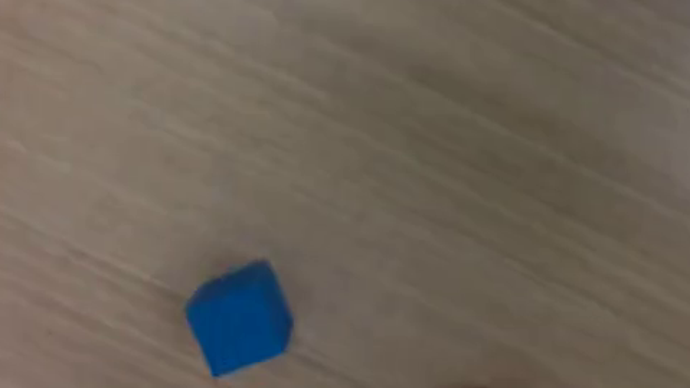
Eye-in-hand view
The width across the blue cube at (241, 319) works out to 1.2 in.
